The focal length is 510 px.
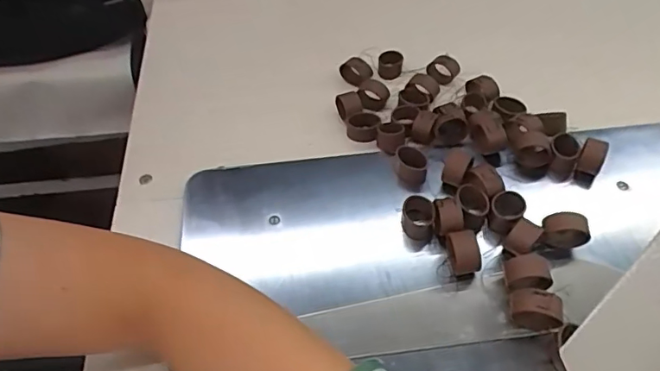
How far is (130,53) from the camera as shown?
66.4cm

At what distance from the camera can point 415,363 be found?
343 millimetres

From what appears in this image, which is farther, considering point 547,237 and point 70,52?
point 70,52

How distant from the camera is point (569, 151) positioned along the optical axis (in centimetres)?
43.5

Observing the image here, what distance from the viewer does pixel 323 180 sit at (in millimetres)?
458

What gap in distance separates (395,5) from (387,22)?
0.029 m

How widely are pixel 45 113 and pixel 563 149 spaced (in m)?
0.609

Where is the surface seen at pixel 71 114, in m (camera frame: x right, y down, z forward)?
(-0.335, -0.092, 0.659)

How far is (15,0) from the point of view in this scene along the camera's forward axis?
0.654 m

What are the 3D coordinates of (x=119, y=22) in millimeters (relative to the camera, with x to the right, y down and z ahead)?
(-274, -213, 663)

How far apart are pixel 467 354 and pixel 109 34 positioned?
594 millimetres

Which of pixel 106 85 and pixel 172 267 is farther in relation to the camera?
pixel 106 85

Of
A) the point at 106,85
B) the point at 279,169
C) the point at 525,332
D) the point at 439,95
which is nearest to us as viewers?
the point at 525,332

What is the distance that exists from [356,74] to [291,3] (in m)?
0.251

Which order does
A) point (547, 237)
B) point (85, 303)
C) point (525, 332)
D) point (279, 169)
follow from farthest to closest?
point (279, 169) > point (547, 237) > point (525, 332) > point (85, 303)

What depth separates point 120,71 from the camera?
2.122 feet

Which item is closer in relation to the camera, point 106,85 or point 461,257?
point 461,257

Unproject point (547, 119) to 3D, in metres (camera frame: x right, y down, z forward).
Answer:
(0.204, -0.062, 0.477)

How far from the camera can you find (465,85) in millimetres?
523

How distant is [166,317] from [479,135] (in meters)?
0.321

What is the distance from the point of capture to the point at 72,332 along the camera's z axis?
288mm

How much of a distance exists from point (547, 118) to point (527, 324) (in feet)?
0.710

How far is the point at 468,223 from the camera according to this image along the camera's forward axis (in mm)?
403
